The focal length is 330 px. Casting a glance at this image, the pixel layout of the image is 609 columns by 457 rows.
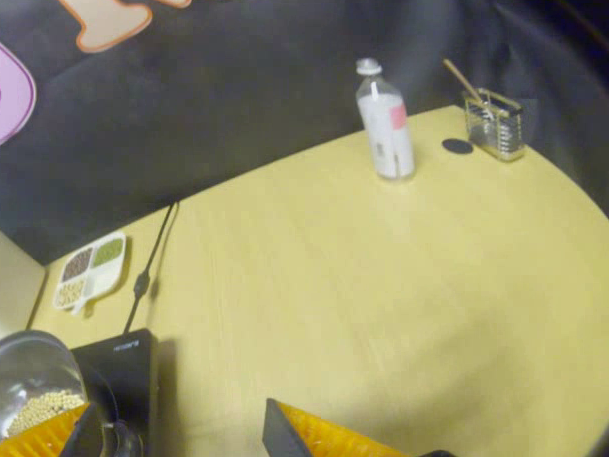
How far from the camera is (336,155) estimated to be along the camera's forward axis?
0.605 meters

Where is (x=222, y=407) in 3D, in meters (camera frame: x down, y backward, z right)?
(0.201, -0.265, -0.068)

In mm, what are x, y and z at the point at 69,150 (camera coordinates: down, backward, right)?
(-181, -447, -398)

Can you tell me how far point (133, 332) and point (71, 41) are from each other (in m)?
0.508

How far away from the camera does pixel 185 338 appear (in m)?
0.346

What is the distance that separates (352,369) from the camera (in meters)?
0.280

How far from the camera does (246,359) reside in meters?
0.310

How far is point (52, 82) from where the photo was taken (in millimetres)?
354

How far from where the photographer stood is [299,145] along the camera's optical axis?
0.615m

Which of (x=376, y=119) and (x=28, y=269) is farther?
(x=28, y=269)

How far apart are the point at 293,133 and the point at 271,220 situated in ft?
0.719

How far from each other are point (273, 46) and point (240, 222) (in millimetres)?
350

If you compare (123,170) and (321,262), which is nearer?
(321,262)

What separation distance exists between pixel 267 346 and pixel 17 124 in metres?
0.578

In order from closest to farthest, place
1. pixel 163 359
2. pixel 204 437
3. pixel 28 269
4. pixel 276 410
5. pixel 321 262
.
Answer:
1. pixel 276 410
2. pixel 204 437
3. pixel 163 359
4. pixel 321 262
5. pixel 28 269

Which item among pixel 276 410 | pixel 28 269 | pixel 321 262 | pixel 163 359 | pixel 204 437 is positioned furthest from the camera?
pixel 28 269

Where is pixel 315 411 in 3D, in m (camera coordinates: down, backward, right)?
(0.183, -0.251, 0.025)

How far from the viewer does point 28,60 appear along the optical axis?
307mm

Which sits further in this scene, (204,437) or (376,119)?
(376,119)

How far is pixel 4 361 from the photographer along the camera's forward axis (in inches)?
8.05

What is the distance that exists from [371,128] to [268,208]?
0.222 meters

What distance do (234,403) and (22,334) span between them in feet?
0.797

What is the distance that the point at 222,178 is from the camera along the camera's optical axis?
23.68 inches
